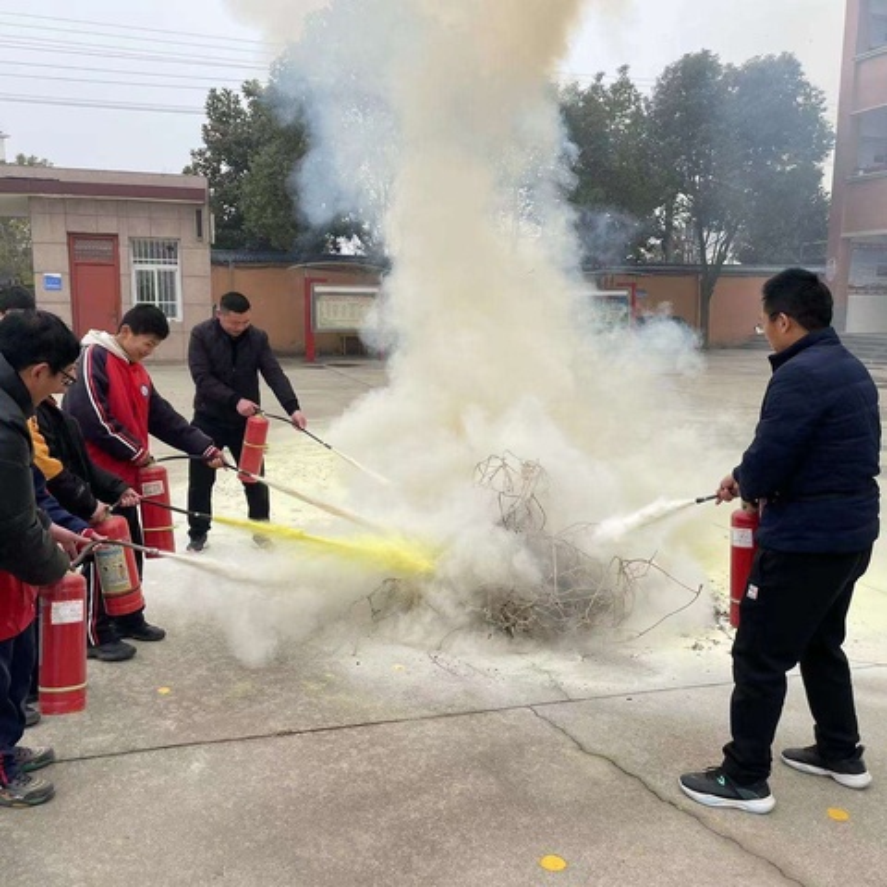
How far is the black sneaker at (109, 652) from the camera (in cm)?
380.7
